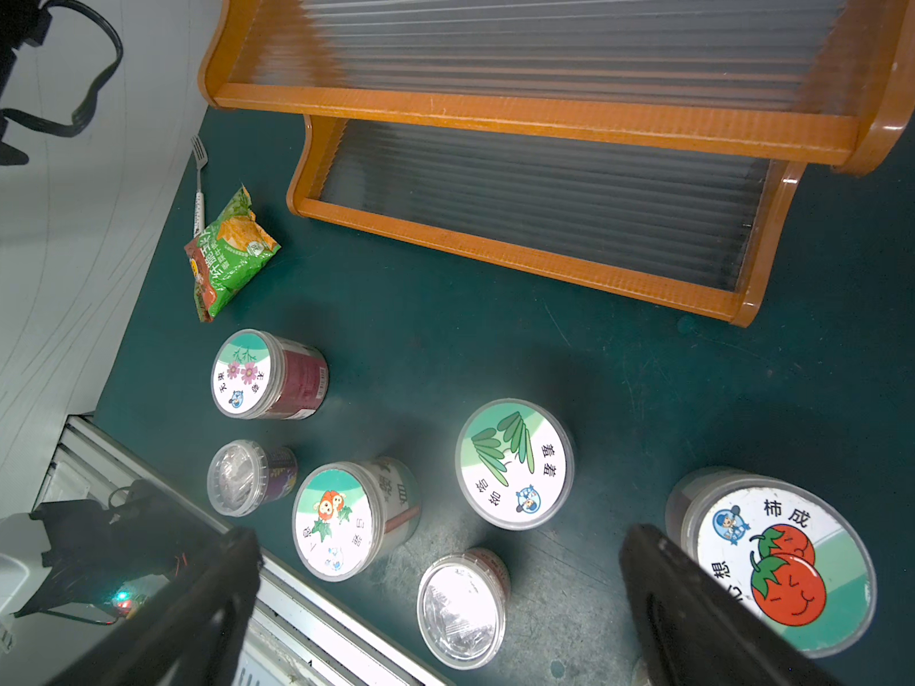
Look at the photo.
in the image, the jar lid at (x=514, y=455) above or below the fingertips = above
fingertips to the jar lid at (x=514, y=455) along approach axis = 6 inches
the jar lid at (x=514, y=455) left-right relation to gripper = right
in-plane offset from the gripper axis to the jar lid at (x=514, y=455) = 2 inches to the right, then 4 inches down
